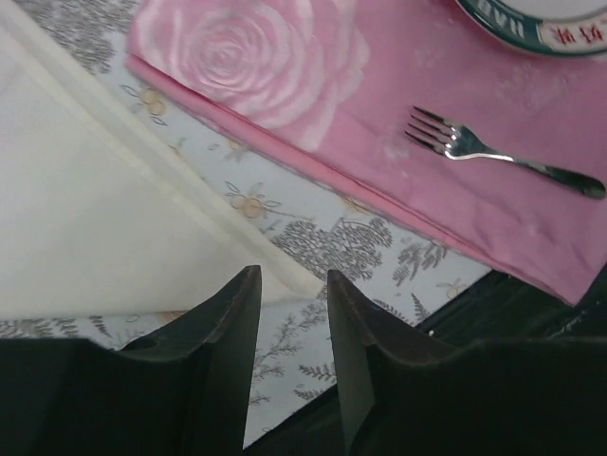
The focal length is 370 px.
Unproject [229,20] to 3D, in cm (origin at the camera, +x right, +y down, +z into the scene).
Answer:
(-3.7, -11.7, 20.5)

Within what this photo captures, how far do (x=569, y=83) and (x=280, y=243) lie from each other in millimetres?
220

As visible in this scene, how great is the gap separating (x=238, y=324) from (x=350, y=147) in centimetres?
16.5

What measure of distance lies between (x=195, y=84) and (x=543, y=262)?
26.3 centimetres

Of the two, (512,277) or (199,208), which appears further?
(512,277)

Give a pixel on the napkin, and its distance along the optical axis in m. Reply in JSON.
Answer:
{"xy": [105, 218], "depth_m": 0.233}

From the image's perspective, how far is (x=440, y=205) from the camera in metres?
0.25

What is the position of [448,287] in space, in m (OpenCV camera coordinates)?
(0.110, 0.040, 0.268)

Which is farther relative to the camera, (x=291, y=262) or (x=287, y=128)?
(x=291, y=262)

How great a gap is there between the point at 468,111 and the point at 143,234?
8.82 inches

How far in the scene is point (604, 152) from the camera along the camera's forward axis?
25.7cm

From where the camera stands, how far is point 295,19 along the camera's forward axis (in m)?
0.22

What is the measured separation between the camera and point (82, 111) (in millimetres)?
220

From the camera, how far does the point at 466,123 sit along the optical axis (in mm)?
242

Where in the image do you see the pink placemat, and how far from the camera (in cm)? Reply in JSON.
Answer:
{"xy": [285, 57], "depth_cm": 21.8}

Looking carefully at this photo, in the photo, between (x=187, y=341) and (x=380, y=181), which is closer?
(x=187, y=341)

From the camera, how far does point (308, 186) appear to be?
0.24 metres

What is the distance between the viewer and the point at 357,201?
0.24 metres

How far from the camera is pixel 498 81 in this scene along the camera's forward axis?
0.24 m
